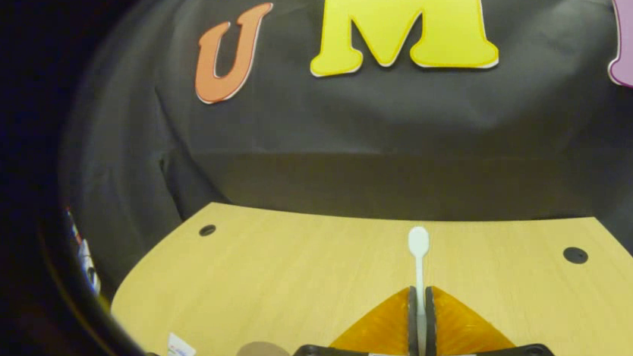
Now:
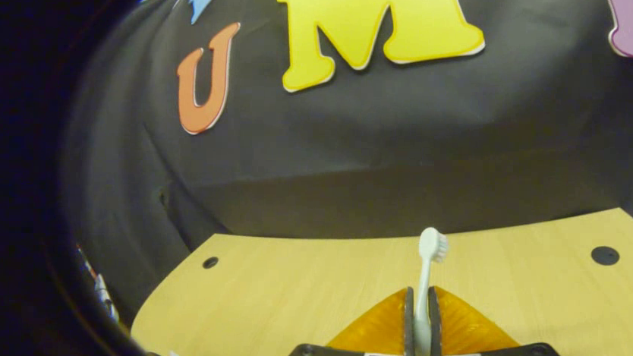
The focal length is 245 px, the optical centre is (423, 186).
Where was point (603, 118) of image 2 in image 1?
[590, 136]
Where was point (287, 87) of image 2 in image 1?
[314, 72]
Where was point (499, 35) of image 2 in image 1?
[512, 53]
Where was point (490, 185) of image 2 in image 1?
[482, 182]
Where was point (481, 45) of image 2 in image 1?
[495, 61]
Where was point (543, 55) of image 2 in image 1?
[547, 76]
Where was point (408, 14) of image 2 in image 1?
[437, 23]
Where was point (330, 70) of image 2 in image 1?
[358, 63]
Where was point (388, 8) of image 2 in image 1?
[420, 15]
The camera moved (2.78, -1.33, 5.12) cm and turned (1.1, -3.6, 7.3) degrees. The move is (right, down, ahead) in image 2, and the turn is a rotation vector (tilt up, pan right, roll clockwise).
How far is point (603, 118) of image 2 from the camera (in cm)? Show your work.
Match in image 1: (590, 136)
Lens distortion: too large to triangulate
Depth ≈ 31.0 cm
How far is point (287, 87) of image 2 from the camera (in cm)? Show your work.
Match in image 1: (314, 72)
Lens distortion: too large to triangulate
Depth ≈ 35.1 cm
